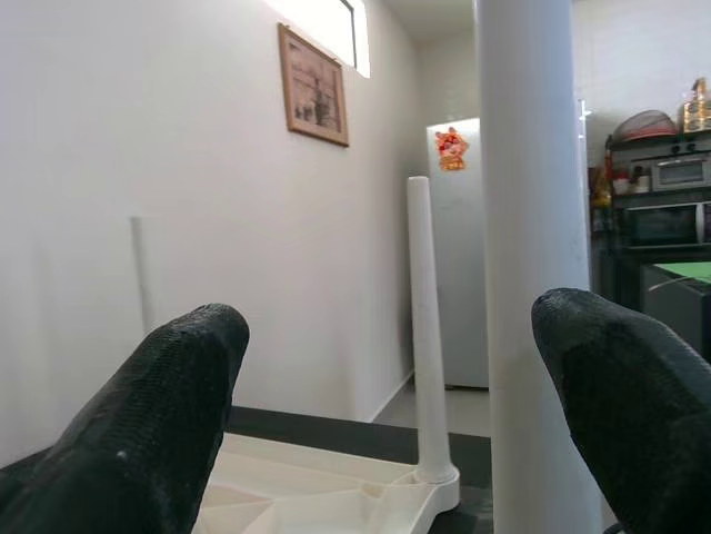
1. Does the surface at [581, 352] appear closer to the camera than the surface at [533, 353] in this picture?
yes
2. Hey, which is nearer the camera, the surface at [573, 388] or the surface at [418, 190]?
the surface at [573, 388]
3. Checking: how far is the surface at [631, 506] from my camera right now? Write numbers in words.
seven centimetres
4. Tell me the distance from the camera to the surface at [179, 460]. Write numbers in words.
seven centimetres
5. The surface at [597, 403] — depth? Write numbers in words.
seven centimetres
